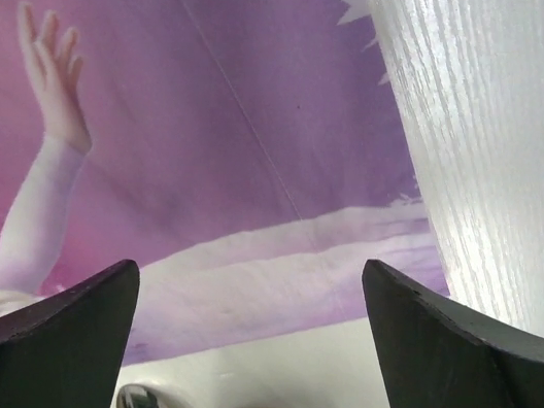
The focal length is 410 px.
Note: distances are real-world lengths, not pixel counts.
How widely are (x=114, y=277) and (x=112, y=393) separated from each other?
0.116ft

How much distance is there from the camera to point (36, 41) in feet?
0.40

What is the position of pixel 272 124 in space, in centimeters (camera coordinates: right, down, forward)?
(0.0, -2.6, 13.4)

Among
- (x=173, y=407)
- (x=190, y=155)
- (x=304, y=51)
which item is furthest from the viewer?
(x=173, y=407)

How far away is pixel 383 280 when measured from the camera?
0.13m

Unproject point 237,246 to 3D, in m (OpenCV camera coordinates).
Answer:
(-0.014, 0.018, 0.166)

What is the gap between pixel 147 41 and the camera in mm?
120

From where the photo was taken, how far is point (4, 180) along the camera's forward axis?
0.15 metres

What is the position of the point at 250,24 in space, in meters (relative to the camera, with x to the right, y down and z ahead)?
(-0.006, -0.052, 0.117)

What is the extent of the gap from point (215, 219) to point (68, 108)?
0.213ft

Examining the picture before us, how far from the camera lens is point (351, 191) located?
148mm

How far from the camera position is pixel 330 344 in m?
0.20

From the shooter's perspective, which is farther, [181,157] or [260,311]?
[260,311]

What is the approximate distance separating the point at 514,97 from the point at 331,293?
101mm

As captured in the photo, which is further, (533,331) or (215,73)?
(533,331)

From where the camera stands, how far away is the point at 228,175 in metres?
0.15

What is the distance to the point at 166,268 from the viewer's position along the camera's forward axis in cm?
17.4

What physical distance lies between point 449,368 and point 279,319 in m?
0.11

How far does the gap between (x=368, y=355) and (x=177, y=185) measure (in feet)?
0.44

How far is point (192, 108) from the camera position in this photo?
0.13 metres

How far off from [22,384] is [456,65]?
0.448 ft

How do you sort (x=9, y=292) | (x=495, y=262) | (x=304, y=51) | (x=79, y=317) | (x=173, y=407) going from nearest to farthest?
(x=79, y=317) → (x=304, y=51) → (x=495, y=262) → (x=9, y=292) → (x=173, y=407)

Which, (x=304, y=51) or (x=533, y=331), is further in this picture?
(x=533, y=331)
